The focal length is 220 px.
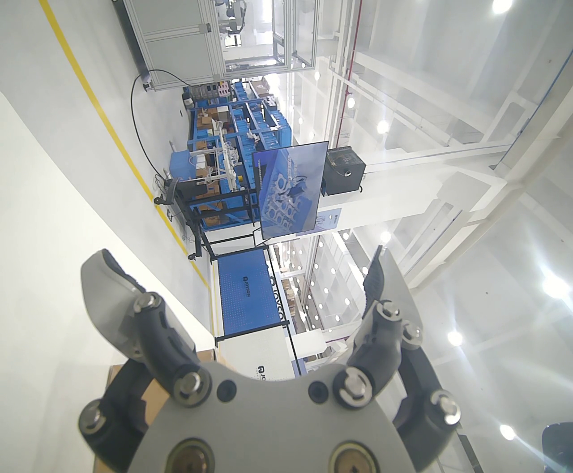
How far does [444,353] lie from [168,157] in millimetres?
6590

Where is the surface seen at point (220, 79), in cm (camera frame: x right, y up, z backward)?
(-69.5, 209.3, -270.7)

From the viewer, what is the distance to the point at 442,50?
10.391ft

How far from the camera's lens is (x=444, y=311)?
4.631 meters

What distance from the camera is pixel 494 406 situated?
3.506m

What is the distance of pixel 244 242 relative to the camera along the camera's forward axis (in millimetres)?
3965

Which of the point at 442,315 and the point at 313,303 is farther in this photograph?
the point at 313,303

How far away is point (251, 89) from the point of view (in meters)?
5.473

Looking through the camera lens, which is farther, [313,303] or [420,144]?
[313,303]

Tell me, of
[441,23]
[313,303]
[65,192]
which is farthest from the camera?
[313,303]

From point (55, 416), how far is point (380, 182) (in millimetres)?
4330

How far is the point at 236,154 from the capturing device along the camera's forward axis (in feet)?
11.391

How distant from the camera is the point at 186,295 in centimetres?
240.8

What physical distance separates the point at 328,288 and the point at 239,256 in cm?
367.4

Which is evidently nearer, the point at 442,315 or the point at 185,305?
the point at 185,305

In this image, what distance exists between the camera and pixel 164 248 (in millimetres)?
2133

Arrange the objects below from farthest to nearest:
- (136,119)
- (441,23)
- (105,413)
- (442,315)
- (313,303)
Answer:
(313,303) > (442,315) > (441,23) > (136,119) > (105,413)

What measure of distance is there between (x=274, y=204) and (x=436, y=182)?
3277 millimetres

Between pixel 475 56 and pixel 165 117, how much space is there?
4.735 m

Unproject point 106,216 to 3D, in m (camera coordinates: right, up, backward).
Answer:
(-1.071, 0.153, -1.330)

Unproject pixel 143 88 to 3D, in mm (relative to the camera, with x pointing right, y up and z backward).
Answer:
(-1503, 1752, -2364)

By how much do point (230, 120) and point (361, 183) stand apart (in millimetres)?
2951

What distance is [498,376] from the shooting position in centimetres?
354.3
